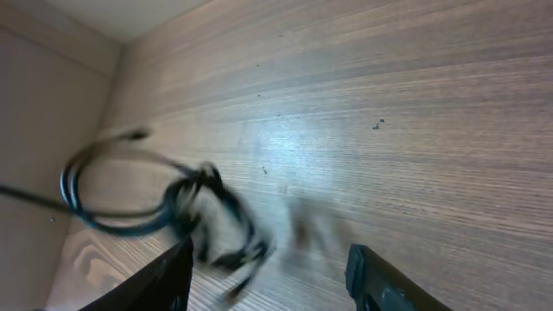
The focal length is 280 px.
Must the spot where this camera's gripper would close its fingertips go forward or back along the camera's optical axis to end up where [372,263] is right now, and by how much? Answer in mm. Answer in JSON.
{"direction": "back", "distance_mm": 18}

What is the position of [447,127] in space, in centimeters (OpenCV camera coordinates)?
(16.4, -2.6, 26.4)

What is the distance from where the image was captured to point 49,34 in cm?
74.7

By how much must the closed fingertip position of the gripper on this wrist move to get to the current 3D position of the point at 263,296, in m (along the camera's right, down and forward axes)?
(-0.013, 0.140, 0.248)

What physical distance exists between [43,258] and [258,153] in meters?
0.749

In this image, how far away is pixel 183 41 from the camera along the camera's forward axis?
636 mm

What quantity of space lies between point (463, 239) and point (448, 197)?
3.7 cm

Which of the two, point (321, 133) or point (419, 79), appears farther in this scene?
point (321, 133)

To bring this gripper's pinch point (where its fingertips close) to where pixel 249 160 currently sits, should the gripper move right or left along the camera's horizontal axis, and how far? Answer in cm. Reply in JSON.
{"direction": "left", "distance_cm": 3.6}

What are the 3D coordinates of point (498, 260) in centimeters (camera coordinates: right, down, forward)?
(17.7, 8.4, 21.9)

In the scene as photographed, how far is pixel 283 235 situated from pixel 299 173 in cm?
7.9

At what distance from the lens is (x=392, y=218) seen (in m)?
0.274

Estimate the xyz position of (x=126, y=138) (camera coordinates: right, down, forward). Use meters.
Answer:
(-0.366, -0.040, 0.694)

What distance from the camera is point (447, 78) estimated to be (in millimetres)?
274

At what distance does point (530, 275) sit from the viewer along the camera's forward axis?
207 millimetres

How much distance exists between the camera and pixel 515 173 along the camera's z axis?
22.5 cm

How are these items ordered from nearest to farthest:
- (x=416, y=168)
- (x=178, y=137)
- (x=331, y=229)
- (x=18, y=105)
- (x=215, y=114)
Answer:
(x=416, y=168)
(x=331, y=229)
(x=215, y=114)
(x=178, y=137)
(x=18, y=105)

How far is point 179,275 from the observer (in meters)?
0.083

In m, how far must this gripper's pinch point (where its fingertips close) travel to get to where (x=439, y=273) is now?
0.215

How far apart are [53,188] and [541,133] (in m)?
0.988

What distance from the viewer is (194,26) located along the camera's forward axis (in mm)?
621

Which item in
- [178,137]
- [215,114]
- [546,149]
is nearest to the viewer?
[546,149]

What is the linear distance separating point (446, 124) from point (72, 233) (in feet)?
2.995

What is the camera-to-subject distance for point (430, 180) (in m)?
0.262

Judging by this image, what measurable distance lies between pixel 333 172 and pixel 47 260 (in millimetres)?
853

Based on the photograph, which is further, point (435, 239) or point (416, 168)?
point (416, 168)
